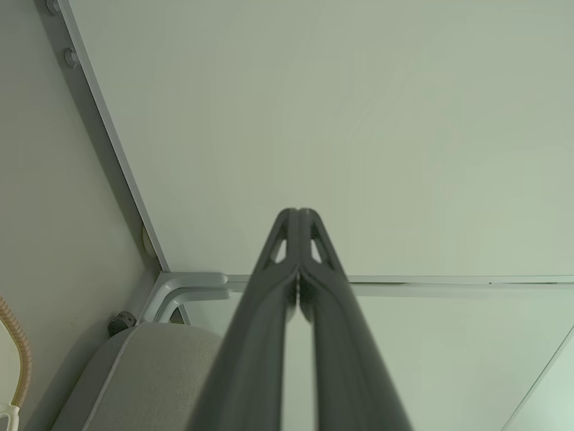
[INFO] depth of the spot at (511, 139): 0.651 m
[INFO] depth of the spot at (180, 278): 0.934 m
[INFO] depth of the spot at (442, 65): 0.600 m
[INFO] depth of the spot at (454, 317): 0.936 m
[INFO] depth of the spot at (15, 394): 0.412 m
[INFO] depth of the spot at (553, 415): 1.141 m
